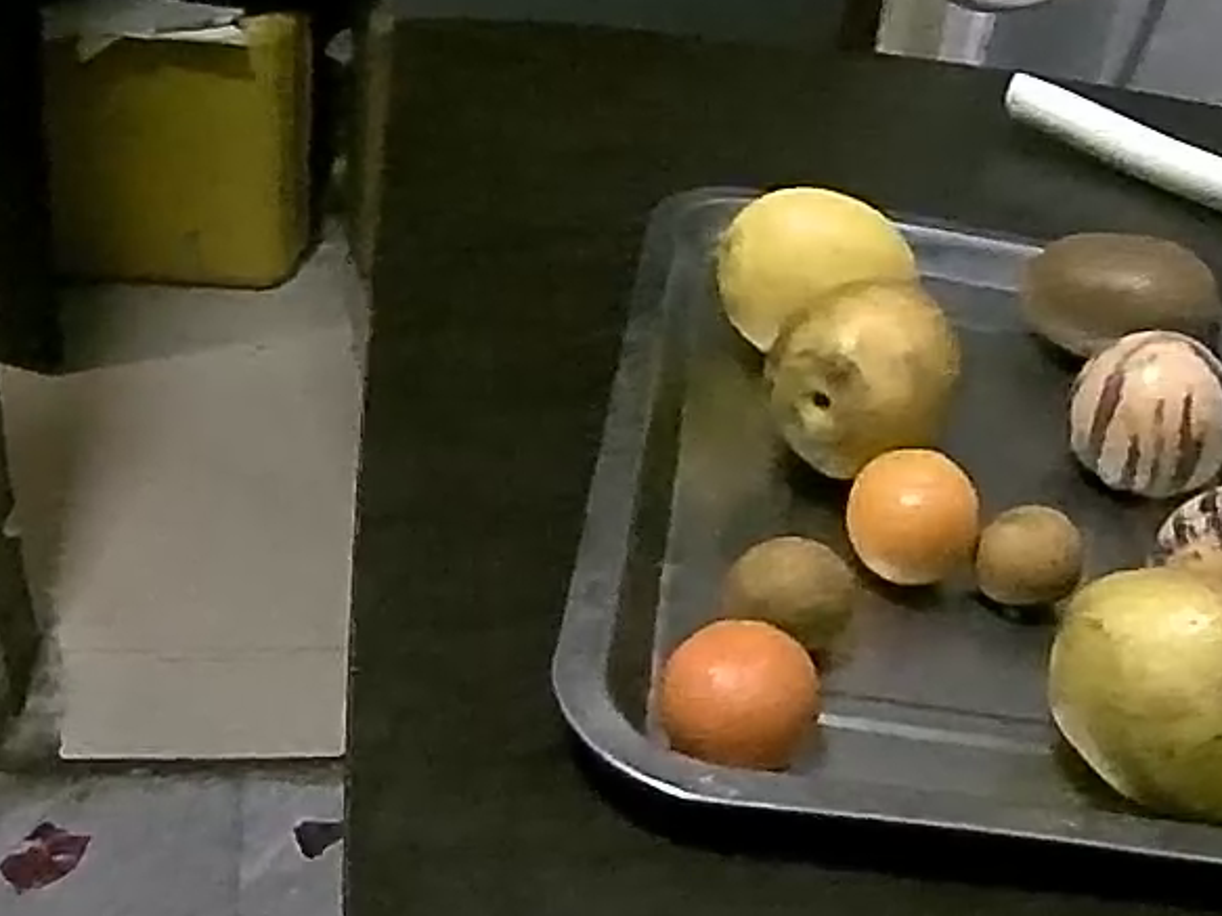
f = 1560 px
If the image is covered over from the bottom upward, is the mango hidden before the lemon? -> yes
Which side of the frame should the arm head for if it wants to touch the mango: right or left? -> right
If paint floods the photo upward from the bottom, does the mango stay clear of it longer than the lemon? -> no
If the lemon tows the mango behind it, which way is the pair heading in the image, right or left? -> left
